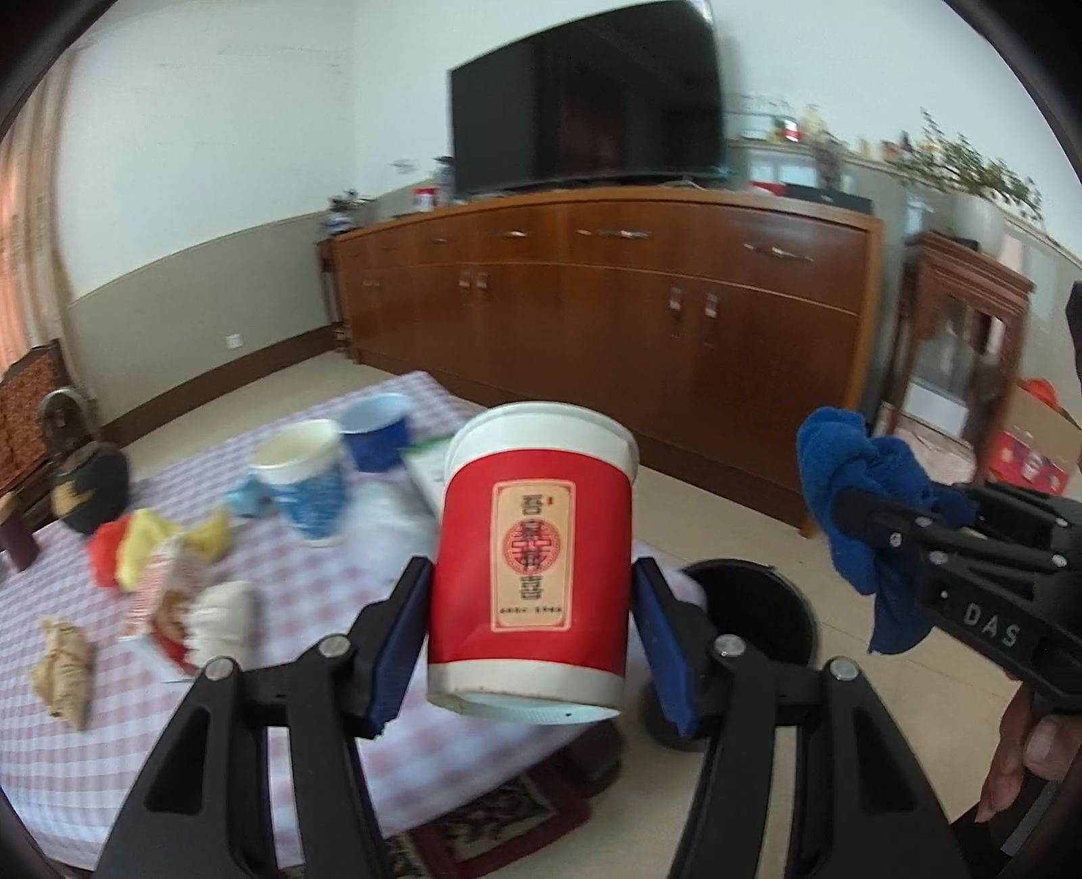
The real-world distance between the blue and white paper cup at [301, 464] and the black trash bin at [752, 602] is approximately 60.7 cm.
